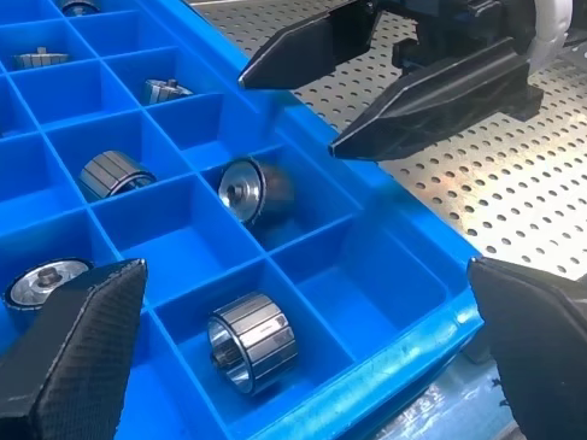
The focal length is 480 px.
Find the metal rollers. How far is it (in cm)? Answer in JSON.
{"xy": [252, 345], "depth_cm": 17.6}
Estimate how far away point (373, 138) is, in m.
0.169
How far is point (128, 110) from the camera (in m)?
0.266
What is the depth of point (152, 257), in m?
0.226
